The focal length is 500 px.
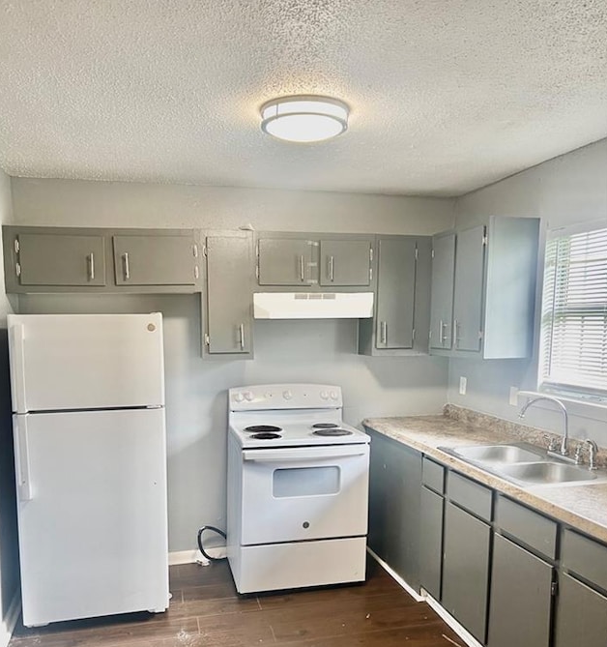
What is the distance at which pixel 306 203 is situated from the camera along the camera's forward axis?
11.3 feet

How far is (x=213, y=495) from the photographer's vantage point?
3357 millimetres

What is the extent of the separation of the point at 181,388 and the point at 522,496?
2.13 metres

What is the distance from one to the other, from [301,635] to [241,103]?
2544 millimetres

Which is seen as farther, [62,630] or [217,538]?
[217,538]

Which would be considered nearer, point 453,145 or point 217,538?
point 453,145

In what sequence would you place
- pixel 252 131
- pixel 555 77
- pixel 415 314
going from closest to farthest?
pixel 555 77
pixel 252 131
pixel 415 314

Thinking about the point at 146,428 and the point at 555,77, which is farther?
the point at 146,428

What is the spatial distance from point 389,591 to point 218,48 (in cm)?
293

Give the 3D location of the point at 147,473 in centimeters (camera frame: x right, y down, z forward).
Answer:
(-84, 80, 267)

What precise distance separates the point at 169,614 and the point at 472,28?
9.99 ft

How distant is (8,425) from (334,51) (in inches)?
99.7

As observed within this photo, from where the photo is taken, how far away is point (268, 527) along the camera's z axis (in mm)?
2865

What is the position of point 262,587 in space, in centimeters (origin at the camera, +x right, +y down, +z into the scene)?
(-24, 152, 288)

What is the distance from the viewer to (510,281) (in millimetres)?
2744

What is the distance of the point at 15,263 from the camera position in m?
2.79

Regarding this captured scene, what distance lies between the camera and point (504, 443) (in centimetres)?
277

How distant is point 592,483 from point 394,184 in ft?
6.73

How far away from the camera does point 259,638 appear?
8.31 ft

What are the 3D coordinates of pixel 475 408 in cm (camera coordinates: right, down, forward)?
(115, 57, 334)

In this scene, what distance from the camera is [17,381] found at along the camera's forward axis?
2483mm

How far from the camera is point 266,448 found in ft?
9.28

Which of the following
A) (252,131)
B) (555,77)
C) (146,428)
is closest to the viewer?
(555,77)
